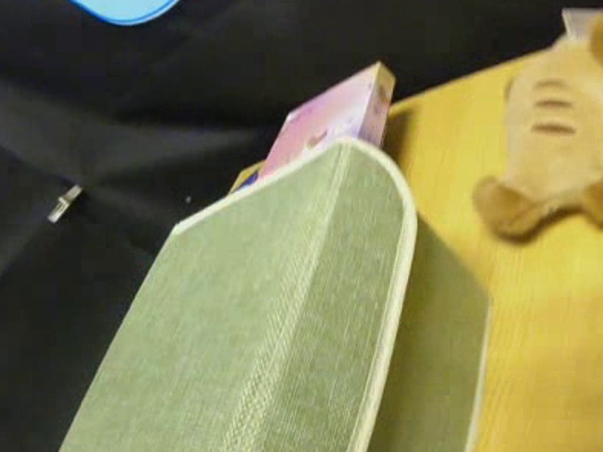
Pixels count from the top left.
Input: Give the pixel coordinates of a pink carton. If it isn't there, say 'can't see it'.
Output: [330, 115]
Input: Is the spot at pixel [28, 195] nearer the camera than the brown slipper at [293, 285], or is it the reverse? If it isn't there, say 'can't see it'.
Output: can't see it
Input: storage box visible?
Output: yes
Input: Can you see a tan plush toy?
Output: yes
